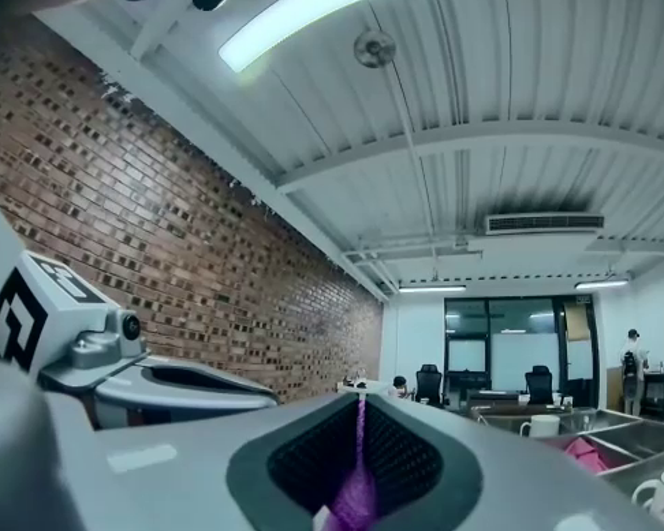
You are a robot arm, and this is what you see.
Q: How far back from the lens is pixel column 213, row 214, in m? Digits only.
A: 1.750
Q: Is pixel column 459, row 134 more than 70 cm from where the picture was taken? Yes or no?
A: yes
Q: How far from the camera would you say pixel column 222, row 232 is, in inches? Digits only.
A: 71.2
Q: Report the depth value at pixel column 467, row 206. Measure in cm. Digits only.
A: 207.1
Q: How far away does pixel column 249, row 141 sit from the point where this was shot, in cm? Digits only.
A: 186.1
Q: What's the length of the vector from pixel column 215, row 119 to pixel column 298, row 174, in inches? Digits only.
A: 38.8
